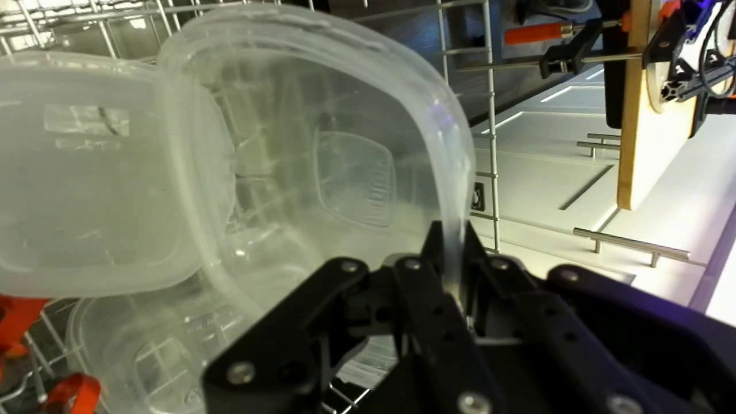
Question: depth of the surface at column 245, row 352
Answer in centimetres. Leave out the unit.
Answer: 9.1

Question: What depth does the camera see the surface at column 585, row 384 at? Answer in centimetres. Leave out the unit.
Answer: 7.4

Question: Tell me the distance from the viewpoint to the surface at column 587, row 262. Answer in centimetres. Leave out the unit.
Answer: 64.3

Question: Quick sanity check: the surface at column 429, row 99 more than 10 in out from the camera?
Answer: no

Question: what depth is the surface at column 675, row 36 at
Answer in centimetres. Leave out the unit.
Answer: 44.7

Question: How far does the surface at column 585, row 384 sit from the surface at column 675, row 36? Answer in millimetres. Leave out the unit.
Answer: 515

